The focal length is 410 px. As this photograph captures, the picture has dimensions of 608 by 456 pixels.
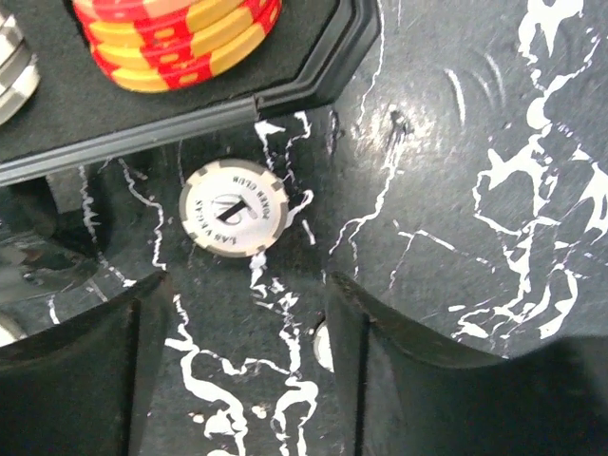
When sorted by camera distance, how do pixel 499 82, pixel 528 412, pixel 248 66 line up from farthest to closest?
1. pixel 499 82
2. pixel 248 66
3. pixel 528 412

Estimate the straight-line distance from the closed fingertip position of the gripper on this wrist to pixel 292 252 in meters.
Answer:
0.03

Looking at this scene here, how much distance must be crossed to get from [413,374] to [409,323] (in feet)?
0.12

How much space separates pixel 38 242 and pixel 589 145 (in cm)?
18.1

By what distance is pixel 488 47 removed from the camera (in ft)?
0.43

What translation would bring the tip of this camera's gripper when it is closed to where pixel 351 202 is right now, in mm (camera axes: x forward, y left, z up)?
(7, -38, 28)

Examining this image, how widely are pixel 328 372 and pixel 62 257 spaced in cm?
12.9

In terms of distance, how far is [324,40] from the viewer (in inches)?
3.14

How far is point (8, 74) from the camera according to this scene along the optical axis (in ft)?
0.24

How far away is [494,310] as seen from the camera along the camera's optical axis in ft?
0.60

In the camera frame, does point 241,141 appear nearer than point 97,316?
No

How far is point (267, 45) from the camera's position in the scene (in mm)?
81

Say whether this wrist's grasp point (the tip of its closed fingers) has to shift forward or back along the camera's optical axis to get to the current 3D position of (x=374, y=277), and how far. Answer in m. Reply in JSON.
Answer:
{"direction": "forward", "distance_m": 0.024}

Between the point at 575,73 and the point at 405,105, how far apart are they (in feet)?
0.17

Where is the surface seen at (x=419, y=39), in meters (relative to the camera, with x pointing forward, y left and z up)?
(0.129, -0.035, 0.057)

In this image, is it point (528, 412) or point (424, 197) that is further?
point (424, 197)

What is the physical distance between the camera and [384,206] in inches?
6.14

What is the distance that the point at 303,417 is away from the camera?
21.3 centimetres

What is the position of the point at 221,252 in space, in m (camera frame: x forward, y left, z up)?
(0.158, 0.032, -0.009)

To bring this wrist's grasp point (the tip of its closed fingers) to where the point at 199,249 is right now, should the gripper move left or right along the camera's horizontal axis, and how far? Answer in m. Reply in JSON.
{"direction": "left", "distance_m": 0.020}

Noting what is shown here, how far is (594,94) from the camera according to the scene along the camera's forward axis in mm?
140

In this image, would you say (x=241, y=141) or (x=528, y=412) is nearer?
(x=528, y=412)

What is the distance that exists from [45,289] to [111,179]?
0.158 ft

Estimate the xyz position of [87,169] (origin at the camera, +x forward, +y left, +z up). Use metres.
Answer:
(0.142, 0.078, 0.021)

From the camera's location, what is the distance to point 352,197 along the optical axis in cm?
15.3

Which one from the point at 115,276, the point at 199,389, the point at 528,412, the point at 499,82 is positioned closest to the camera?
the point at 528,412
